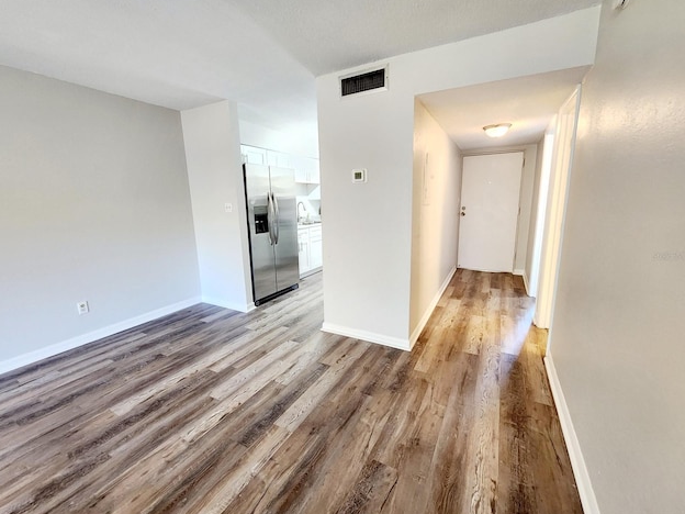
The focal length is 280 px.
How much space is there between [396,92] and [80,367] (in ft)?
11.5

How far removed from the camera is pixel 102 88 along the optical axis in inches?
108

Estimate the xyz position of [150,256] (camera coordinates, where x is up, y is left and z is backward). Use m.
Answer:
(0.01, 2.26, -3.35)

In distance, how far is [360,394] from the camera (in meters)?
2.02

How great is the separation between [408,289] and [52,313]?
3281 mm

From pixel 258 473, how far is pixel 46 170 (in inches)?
121

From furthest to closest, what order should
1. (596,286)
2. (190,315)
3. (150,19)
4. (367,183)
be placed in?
(190,315), (367,183), (150,19), (596,286)

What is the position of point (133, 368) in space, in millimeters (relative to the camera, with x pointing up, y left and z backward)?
(-949, 1785, -2431)

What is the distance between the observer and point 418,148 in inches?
94.1

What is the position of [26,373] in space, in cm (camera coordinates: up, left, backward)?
(-98, 264, -238)

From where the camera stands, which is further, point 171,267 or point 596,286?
point 171,267

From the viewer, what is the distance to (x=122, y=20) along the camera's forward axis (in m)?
1.75

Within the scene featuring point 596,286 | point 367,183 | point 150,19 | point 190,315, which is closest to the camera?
point 596,286

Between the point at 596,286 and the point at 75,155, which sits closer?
the point at 596,286

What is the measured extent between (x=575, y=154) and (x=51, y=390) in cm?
423

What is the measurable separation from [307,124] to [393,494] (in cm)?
419

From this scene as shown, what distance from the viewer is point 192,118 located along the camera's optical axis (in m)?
3.43

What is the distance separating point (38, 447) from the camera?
1671 mm

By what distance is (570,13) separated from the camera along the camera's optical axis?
5.54 ft

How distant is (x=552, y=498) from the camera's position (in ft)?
4.26

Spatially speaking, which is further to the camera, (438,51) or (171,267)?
(171,267)

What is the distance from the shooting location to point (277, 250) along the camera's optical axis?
4.03m

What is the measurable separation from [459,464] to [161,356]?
253cm
